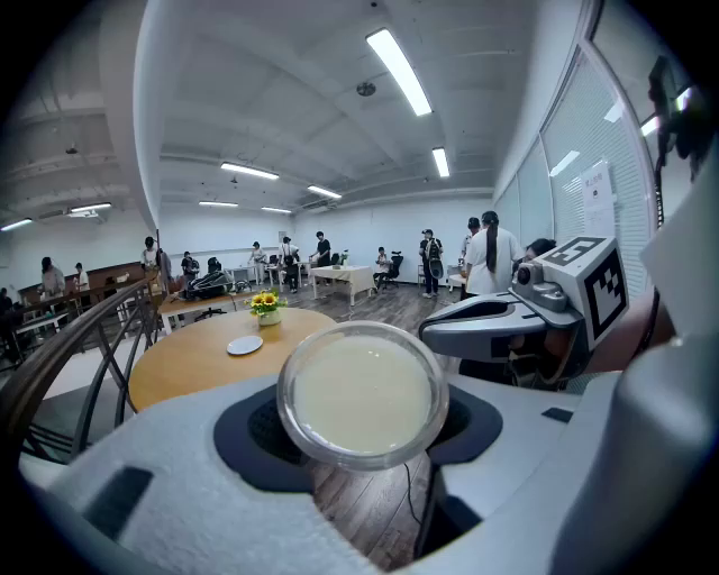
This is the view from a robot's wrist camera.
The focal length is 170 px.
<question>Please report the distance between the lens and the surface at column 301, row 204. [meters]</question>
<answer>6.45</answer>
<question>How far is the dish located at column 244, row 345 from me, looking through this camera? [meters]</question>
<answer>0.63</answer>
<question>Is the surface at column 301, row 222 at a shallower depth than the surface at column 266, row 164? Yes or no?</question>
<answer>no</answer>
